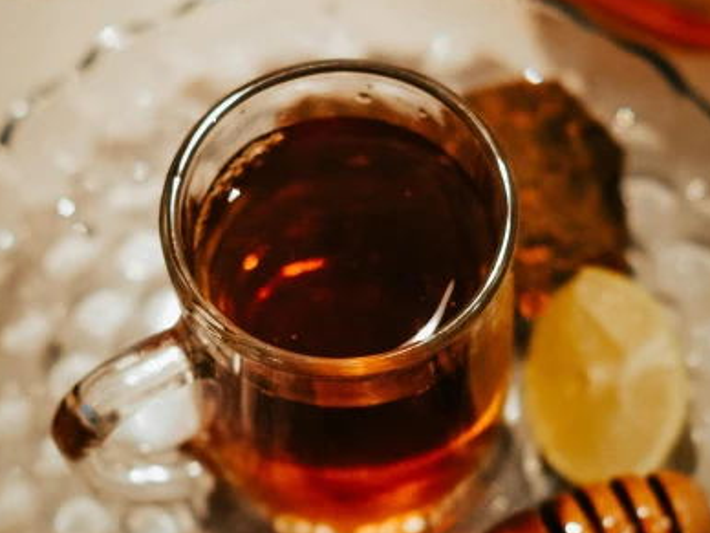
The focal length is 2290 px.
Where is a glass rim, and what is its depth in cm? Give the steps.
Position in the image: (310, 359)
Edges: (163, 250), (515, 217)
Size in the image = √((515 - 163)² + (250 - 217)²) = 354 px
True size ≈ 5.8 cm
Depth = focal length · true size / size in the image = 2290 · 5.8 / 354 = 37.5 cm
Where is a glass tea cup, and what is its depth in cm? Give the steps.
Position in the image: (324, 312)
Edges: (266, 532), (398, 70)
Size in the image = √((398 - 266)² + (532 - 70)²) = 480 px
True size ≈ 8.5 cm
Depth = focal length · true size / size in the image = 2290 · 8.5 / 480 = 40.6 cm
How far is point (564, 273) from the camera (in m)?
0.447
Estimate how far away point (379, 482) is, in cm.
40.1
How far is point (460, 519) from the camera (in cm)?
43.2
